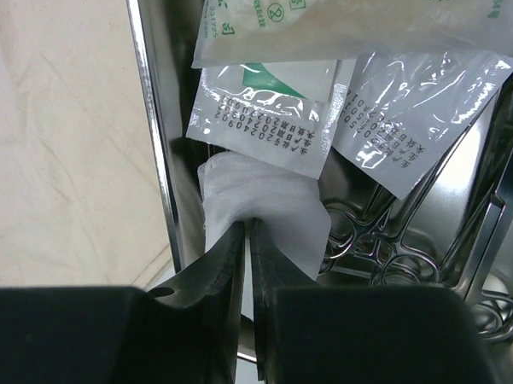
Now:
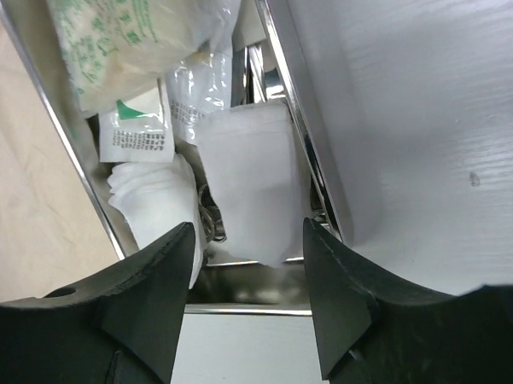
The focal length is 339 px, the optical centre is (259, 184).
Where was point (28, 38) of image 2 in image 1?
out of view
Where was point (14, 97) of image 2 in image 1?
out of view
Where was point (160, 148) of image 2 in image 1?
[302, 152]
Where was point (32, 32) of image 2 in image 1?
out of view
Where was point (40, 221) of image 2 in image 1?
[22, 156]
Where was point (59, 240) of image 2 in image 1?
[46, 188]
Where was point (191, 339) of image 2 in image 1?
hidden
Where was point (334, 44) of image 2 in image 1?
out of view
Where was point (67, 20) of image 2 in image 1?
out of view
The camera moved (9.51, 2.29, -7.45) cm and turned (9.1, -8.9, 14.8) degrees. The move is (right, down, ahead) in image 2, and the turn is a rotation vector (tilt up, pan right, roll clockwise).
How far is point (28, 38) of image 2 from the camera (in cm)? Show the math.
Match in image 1: out of view, so can't triangulate
Estimated depth ≈ 19.7 cm
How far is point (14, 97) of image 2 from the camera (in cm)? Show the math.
Match in image 1: out of view, so can't triangulate
Estimated depth ≈ 29.0 cm
